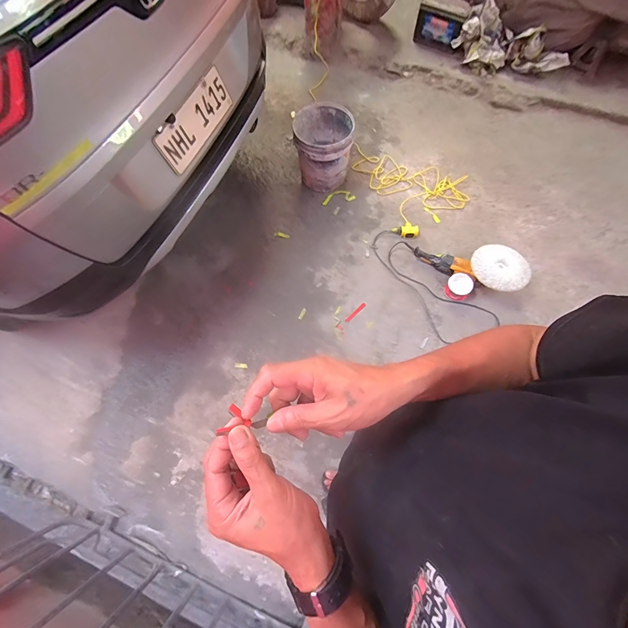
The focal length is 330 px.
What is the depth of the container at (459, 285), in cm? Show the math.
Endpoints: (445, 286), (474, 286)
True size ~ 13.2 cm
Size in pixels = 474 - 445 = 29 px
Depth = focal length * true size / size in pixels = 330 * 13.2 / 29 = 150.2 cm
